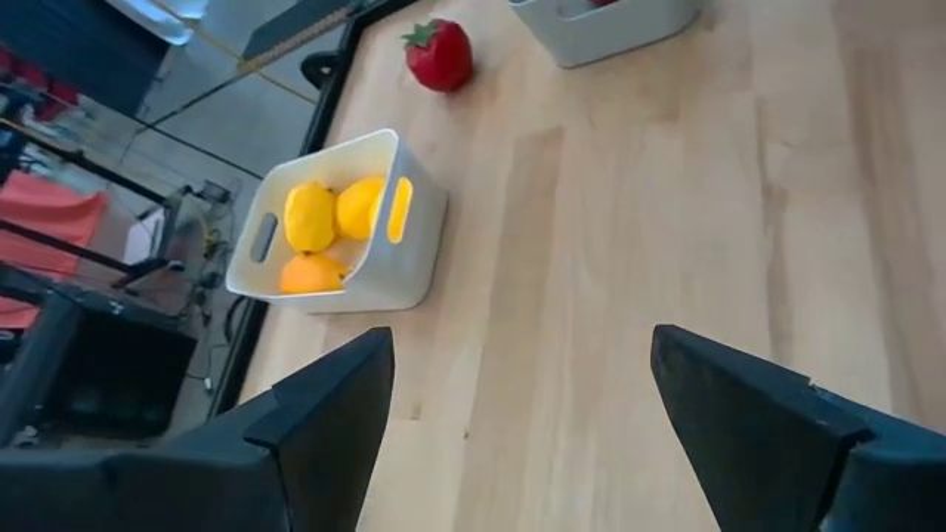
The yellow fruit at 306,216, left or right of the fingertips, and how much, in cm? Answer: Left: 16.7 centimeters.
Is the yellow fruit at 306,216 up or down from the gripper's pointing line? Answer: Down.
